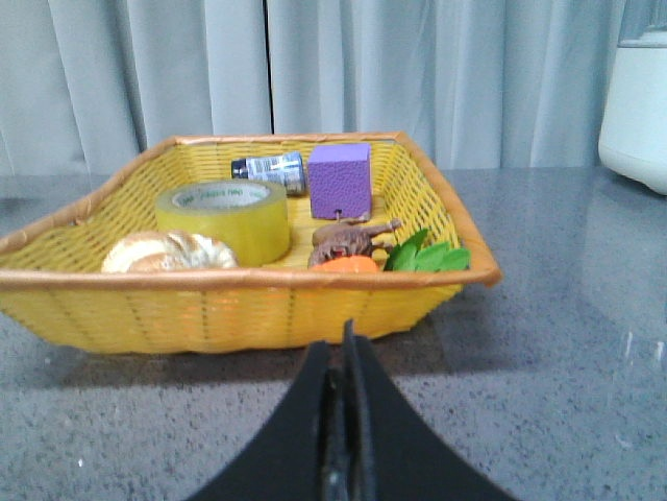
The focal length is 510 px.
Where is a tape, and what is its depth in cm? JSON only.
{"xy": [242, 213], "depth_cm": 39.7}
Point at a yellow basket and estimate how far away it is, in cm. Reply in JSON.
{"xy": [281, 305], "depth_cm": 27.1}
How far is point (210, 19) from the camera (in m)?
0.695
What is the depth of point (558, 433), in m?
0.246
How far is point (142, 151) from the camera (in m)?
0.785
